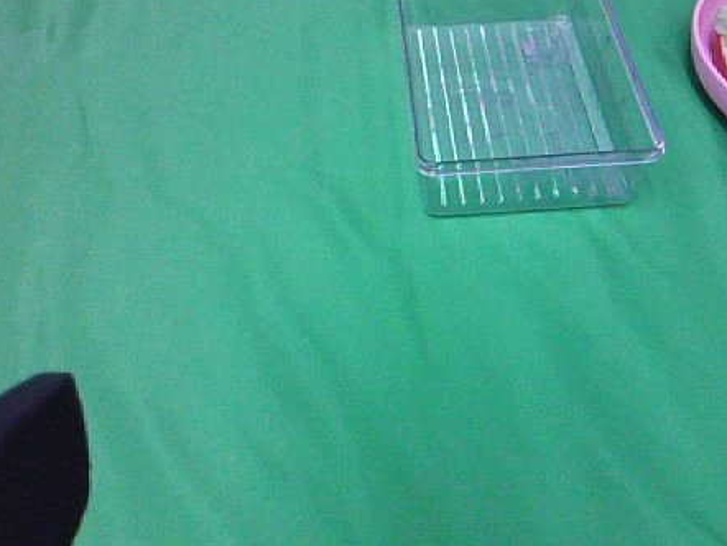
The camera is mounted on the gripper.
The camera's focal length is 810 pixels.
Measured from the camera, pixel x=277, y=244 is 451 millimetres away.
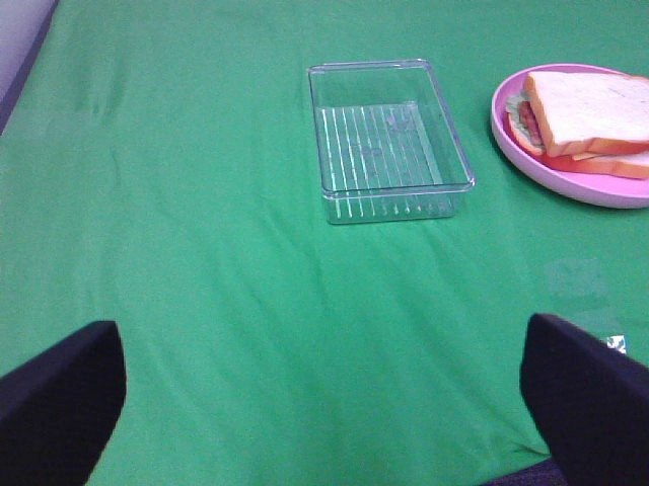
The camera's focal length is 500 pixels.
Measured from the camera, pixel x=255, y=110 is 564 millimetres away.
